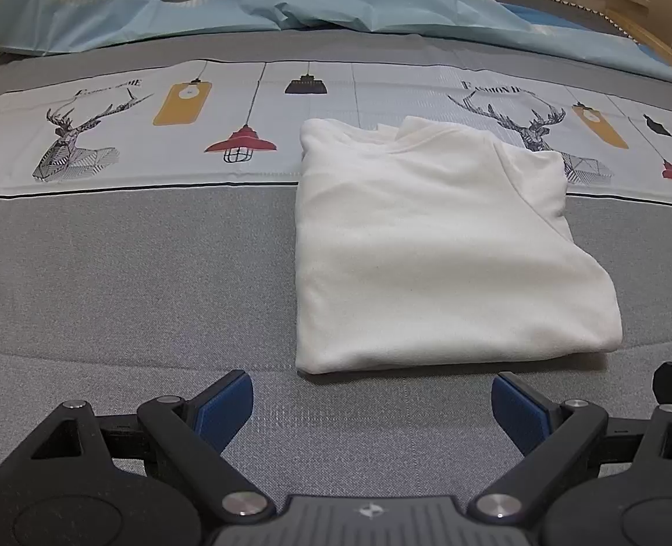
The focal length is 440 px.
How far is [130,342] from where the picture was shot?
300 millimetres

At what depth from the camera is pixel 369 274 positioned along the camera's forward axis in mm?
303

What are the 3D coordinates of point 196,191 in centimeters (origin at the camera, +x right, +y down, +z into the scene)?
(-14.0, -8.0, 41.2)

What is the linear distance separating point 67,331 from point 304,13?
689 millimetres

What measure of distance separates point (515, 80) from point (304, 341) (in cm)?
59.5

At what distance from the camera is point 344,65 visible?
623 mm

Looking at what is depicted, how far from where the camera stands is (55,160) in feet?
1.483

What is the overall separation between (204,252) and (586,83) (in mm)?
748

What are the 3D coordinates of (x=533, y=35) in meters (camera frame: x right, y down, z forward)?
(0.402, -0.504, 0.743)

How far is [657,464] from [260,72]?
2.165 ft

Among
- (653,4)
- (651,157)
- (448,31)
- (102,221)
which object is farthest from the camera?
(653,4)

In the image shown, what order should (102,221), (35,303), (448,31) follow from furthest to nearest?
(448,31) > (102,221) > (35,303)

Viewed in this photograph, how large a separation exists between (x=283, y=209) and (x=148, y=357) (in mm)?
181

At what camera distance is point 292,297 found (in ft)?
1.087

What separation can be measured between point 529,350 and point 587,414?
206 mm

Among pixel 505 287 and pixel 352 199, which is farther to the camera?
pixel 352 199

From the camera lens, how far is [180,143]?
46.7 cm

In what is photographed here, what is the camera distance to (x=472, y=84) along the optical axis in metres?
0.602

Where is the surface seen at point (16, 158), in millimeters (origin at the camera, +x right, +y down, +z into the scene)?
(-440, -154, 459)

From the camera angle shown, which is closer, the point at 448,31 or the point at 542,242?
the point at 542,242

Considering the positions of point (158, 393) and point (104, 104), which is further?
point (104, 104)

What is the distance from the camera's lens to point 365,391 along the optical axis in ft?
0.920

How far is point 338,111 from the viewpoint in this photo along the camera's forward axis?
520 mm
